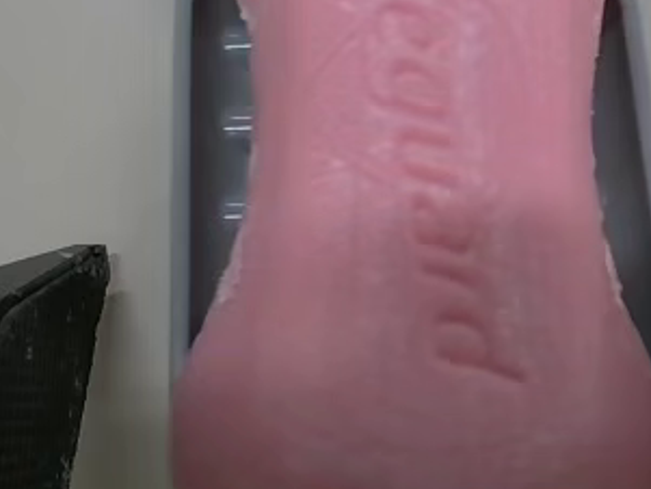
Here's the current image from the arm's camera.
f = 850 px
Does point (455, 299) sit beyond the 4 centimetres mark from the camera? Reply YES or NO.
YES
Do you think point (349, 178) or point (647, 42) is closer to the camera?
point (349, 178)
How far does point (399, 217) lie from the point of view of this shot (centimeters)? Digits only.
8.2
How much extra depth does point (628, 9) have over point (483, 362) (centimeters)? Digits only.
3.8
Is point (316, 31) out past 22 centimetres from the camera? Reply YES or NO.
NO
